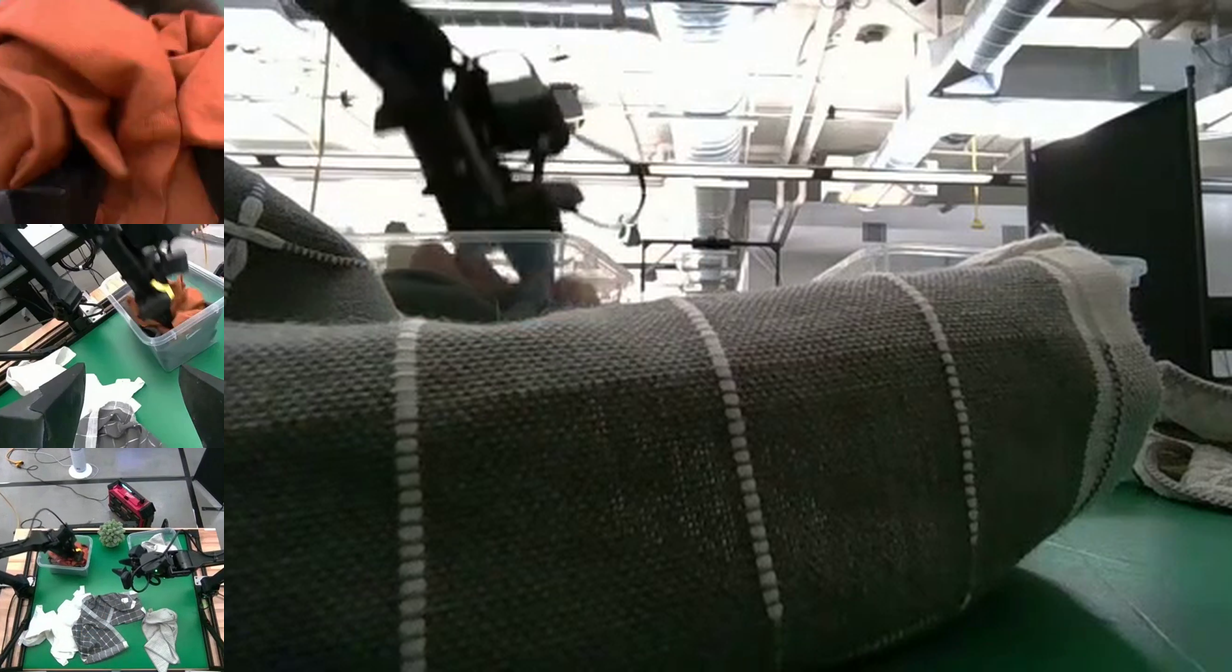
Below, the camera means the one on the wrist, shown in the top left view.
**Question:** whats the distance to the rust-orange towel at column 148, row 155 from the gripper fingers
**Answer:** 2.6 cm

